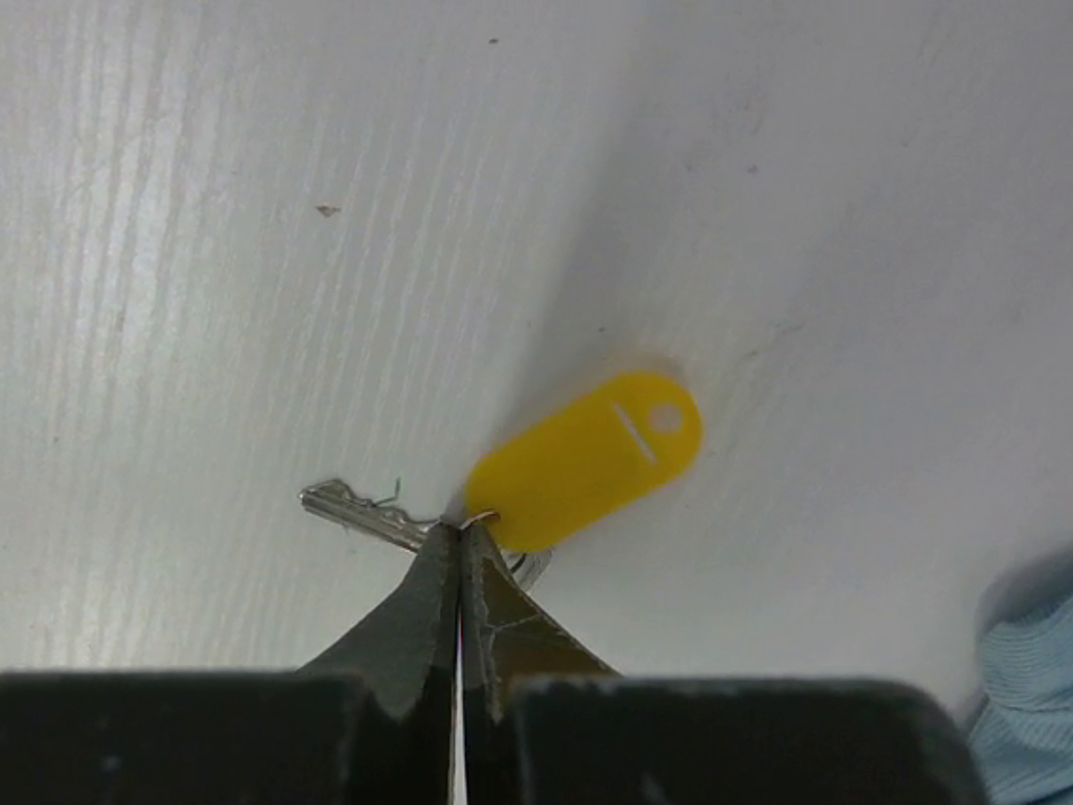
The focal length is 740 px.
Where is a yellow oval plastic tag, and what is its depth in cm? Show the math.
Pixel: (588, 456)
Edge pixels: (492, 512), (694, 400)
Size in pixels = √((694 - 492)² + (512 - 400)²) = 231 px
Physical size ≈ 4.5 cm
Distance from the camera = focal length × physical size / size in pixels = 740 × 4.5 / 231 = 14.4 cm
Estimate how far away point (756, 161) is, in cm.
12.0
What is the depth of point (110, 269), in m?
0.13
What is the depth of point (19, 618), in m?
0.16
